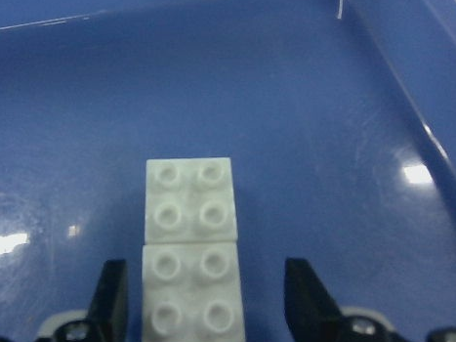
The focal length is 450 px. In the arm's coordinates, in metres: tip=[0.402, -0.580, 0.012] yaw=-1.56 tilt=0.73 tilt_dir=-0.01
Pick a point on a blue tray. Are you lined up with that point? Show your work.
Blue tray: at (52, 131)
Where the gripper would land, going straight down: (205, 284)
Offset right in the image ~ -0.063 m
Offset up in the image ~ 0.066 m
Image right, in the arm's axes = (cos(yaw), sin(yaw)) = (cos(-1.56), sin(-1.56)) = (0.011, -1.000)
Image up, in the arm's axes = (-sin(yaw), cos(yaw)) = (1.000, 0.011)
Move = offset right * image right + offset up * image up = -0.063 * (0.011, -1.000) + 0.066 * (1.000, 0.011) = (0.065, 0.064) m
Target = tip + move = (0.402, -0.580) + (0.065, 0.064) = (0.467, -0.516) m
Distance to move = sqrt(0.065**2 + 0.064**2) = 0.091 m
Lined up (within 0.02 m)? 0.091 >= 0.02, so no
